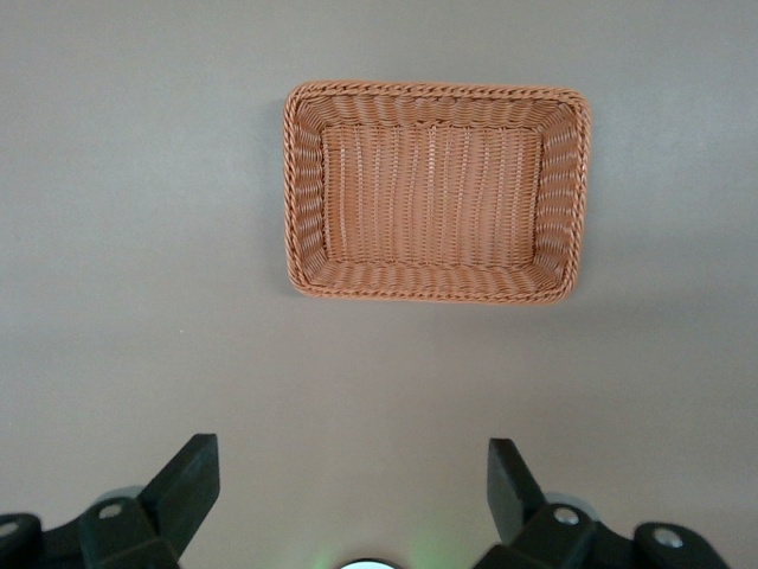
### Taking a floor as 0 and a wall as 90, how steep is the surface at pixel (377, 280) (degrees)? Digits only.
66

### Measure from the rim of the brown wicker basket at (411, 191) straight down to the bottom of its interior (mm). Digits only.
62

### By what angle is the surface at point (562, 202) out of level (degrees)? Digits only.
71

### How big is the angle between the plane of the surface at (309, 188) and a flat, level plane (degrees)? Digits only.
67

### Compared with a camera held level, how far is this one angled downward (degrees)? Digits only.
79

